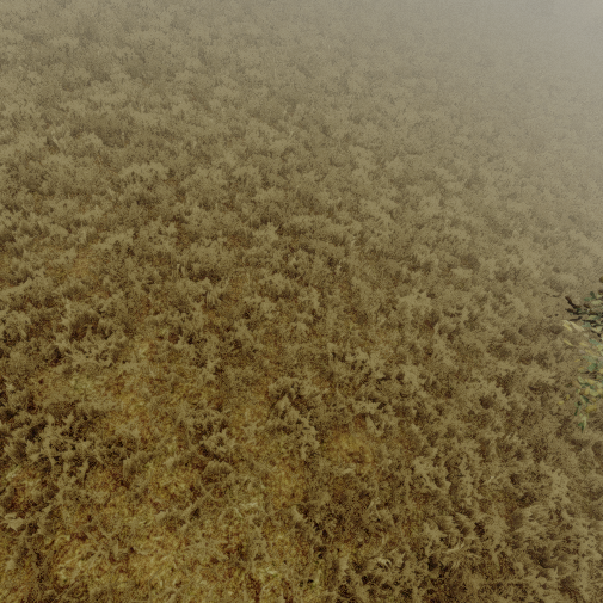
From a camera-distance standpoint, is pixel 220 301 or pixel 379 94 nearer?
pixel 220 301

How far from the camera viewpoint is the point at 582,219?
10.9 meters

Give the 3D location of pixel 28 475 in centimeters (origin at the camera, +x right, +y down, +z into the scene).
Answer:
(-319, 203, 474)

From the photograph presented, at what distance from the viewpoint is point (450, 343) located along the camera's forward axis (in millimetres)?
7223

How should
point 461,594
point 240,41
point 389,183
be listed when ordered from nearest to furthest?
point 461,594 → point 389,183 → point 240,41

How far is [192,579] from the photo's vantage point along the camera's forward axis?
14.2 feet

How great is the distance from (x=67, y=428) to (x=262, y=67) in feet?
38.0

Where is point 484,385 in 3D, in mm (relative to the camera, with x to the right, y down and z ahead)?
(3077, 1391, 6335)

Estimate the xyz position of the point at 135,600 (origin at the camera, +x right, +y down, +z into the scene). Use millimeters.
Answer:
(-1633, 2947, 4011)

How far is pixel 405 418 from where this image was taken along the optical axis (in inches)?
235

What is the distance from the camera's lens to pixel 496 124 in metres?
14.2

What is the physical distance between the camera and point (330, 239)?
8347mm

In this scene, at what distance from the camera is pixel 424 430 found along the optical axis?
6106 mm

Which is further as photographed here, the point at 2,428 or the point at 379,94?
the point at 379,94

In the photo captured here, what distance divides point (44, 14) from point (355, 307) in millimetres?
12008

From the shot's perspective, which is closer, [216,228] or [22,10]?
[216,228]

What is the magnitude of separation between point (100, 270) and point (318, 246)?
12.5ft

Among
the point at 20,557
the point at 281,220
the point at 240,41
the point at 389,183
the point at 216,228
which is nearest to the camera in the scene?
the point at 20,557

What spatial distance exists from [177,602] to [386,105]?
1368 cm

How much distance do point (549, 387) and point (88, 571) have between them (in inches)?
310

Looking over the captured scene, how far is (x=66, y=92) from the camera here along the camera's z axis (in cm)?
900

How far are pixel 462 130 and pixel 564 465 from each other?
11.8 meters

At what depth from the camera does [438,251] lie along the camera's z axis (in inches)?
333
